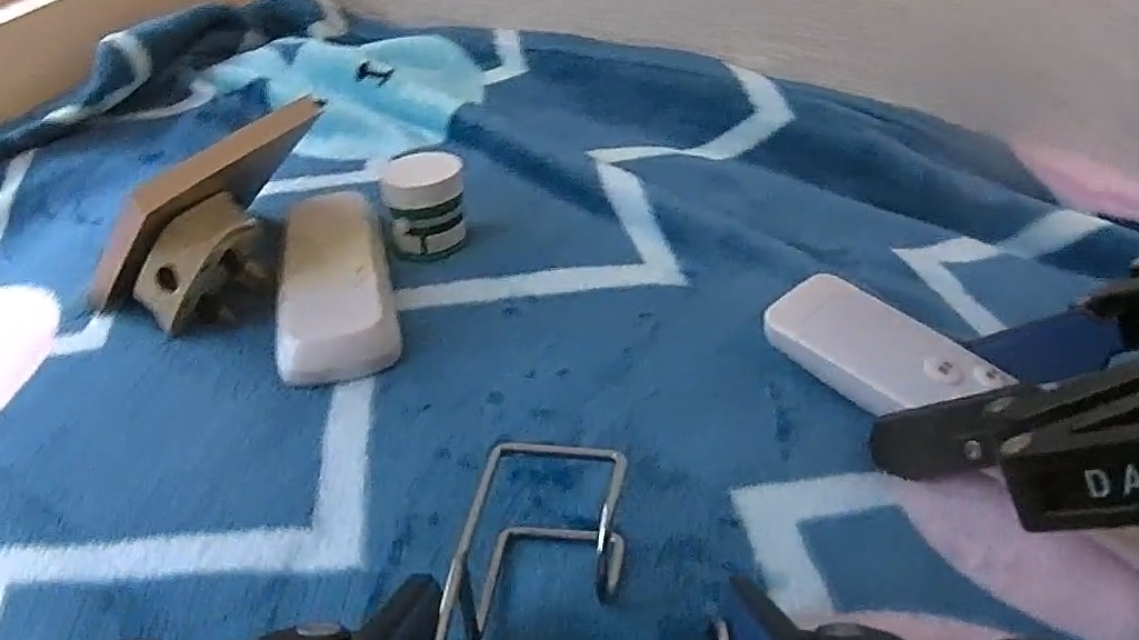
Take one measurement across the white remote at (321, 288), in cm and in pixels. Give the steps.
True size ≈ 3.9 cm
Opposite edges: (277, 296), (389, 277)
Size in the image = √((389 - 277)² + (296 - 277)²) = 114 px
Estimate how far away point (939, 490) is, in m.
0.20
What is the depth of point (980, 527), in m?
0.20
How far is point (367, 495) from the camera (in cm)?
21.1
